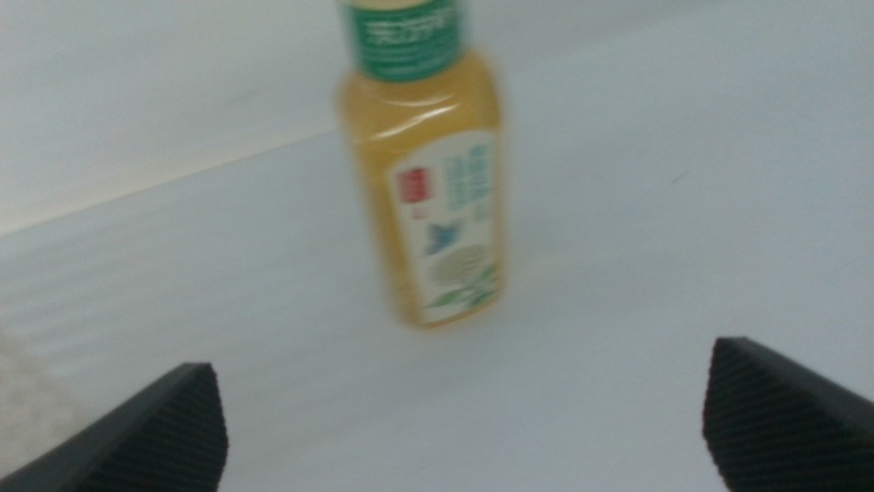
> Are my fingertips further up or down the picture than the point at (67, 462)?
up
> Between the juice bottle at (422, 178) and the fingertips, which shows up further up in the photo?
the juice bottle at (422, 178)
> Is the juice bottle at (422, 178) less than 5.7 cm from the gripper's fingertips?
no
